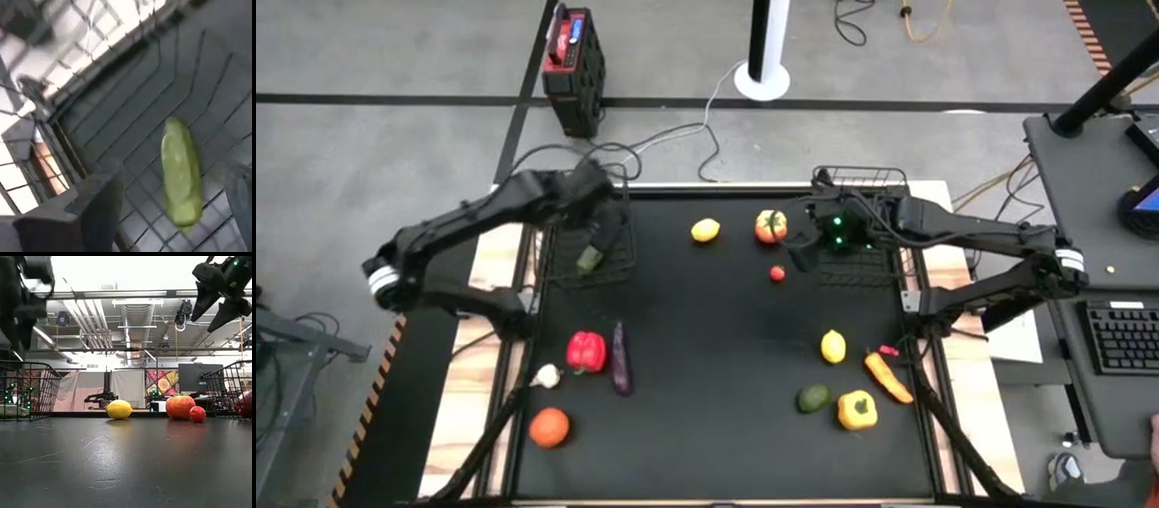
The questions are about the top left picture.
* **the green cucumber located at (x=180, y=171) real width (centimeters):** 4.2
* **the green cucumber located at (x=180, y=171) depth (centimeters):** 25.0
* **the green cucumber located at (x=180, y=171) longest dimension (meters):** 0.139
